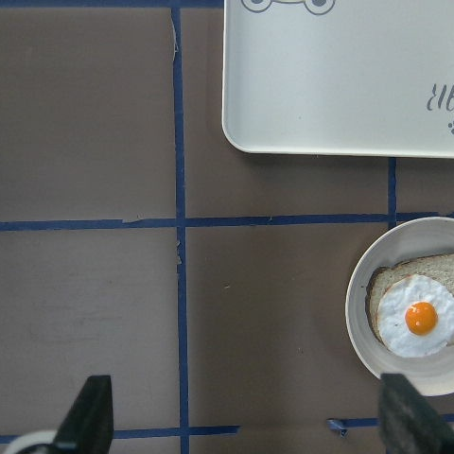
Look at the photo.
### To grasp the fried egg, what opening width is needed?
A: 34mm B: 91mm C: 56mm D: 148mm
B: 91mm

